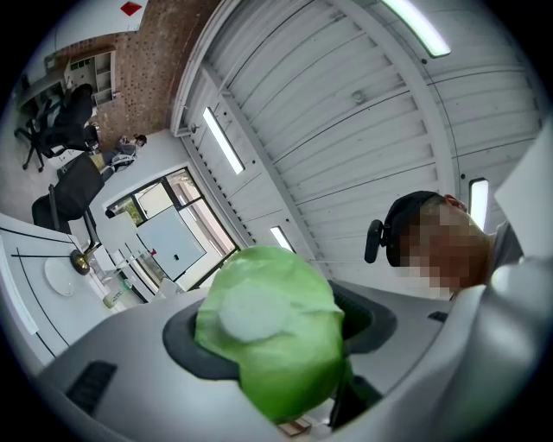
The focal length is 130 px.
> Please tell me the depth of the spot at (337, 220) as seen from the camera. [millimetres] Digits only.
1768
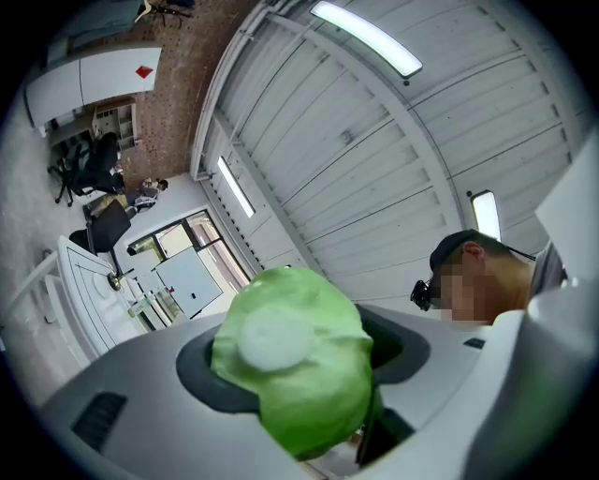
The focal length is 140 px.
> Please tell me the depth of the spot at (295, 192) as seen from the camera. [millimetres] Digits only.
1934
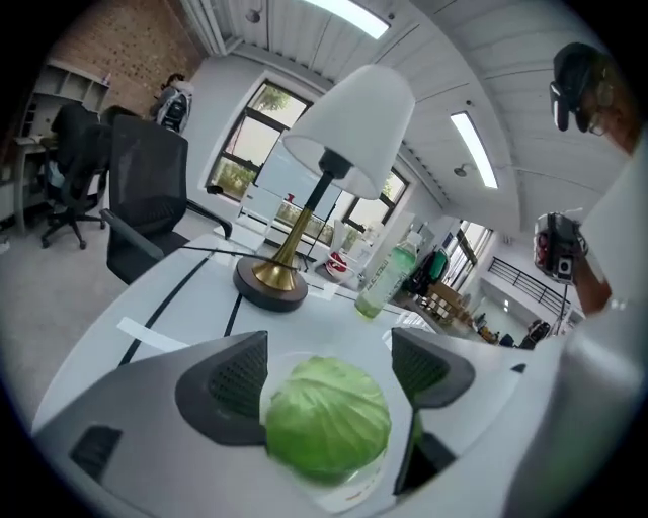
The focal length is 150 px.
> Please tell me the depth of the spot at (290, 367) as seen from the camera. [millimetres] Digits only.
144
